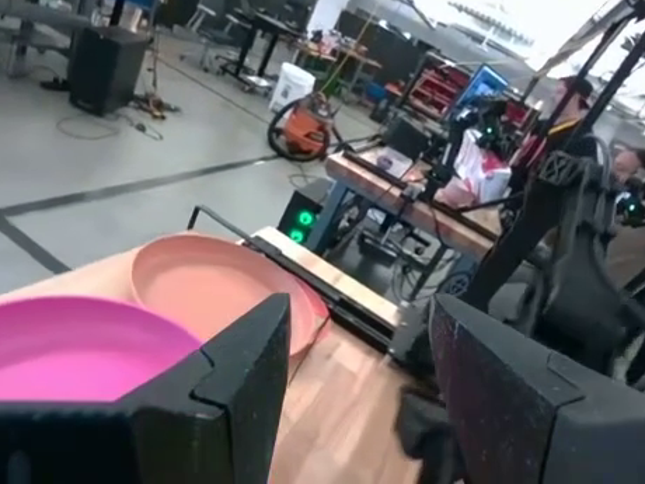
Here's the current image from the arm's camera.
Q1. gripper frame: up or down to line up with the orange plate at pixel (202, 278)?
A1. It's down.

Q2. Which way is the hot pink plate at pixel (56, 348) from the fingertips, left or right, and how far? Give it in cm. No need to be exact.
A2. About 20 cm left, I think.

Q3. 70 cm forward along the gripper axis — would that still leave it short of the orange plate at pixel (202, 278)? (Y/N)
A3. N.

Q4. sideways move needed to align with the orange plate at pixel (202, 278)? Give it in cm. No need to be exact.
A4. That's 14 cm left.

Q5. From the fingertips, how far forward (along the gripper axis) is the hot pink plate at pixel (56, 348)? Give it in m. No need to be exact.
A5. 0.17 m.

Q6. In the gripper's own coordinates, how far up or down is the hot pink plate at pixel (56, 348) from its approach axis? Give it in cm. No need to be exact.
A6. You'd move 13 cm down.

